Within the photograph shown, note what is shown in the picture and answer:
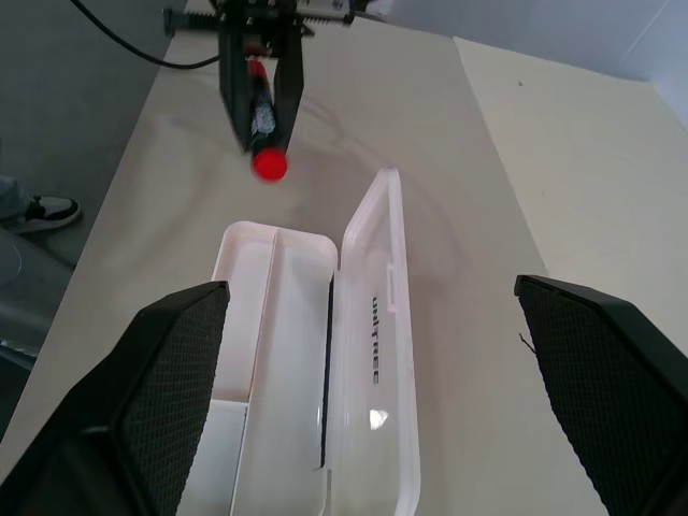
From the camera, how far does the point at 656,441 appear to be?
60mm

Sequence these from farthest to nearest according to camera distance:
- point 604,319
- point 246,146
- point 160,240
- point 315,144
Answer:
point 315,144
point 160,240
point 246,146
point 604,319

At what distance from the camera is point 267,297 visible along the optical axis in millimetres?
307

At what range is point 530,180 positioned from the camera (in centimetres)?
47.4

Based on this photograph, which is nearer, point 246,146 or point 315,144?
point 246,146

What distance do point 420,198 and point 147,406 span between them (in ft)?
1.212

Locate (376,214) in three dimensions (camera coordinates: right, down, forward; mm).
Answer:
(26, -28, 280)

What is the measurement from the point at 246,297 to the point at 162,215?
0.303 ft

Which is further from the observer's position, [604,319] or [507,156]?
[507,156]

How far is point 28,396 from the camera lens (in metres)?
0.234

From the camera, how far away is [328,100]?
1.475ft

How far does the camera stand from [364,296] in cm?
28.0

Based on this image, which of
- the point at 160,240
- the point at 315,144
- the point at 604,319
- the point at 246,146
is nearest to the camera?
the point at 604,319

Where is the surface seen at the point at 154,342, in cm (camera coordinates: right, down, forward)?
(-2.9, 1.4, 6.7)

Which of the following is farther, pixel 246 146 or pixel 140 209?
pixel 140 209

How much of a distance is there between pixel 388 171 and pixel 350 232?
0.067 m

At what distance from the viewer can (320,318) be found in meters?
0.309

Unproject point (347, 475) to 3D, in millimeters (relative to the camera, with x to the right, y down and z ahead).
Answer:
(6, 129, 248)

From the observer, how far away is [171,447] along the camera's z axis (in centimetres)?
6.8

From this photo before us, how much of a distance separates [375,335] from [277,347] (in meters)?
0.076

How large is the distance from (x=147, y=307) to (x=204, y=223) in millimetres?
261

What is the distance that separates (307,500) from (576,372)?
0.208 m

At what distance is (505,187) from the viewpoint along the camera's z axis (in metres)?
0.453
